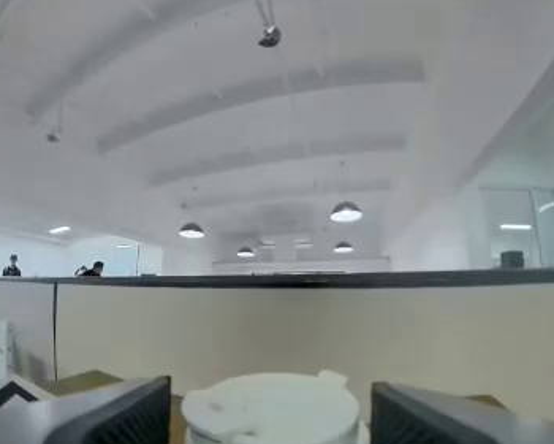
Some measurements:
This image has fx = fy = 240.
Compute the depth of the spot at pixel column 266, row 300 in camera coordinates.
0.45 m.
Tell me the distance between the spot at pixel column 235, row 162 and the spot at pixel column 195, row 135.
0.87 m.
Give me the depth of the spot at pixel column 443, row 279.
0.38 m.
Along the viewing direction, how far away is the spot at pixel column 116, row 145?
3.61 m.
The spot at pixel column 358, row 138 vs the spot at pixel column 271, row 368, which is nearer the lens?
The spot at pixel column 271, row 368.
